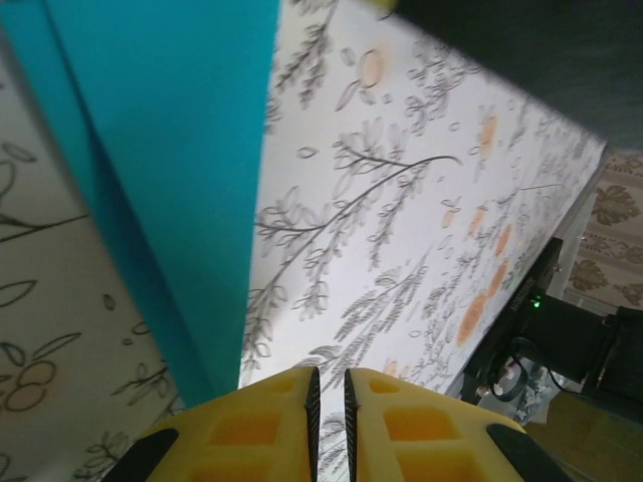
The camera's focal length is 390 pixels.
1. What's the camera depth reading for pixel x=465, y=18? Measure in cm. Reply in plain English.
The distance from the camera to pixel x=465, y=18 is 3.7 cm.
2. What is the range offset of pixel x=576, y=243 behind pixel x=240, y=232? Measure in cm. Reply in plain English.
Subtracting the depth of pixel x=240, y=232 from that of pixel x=576, y=243 gives 46.4 cm.
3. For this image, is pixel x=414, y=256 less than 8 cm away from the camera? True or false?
false
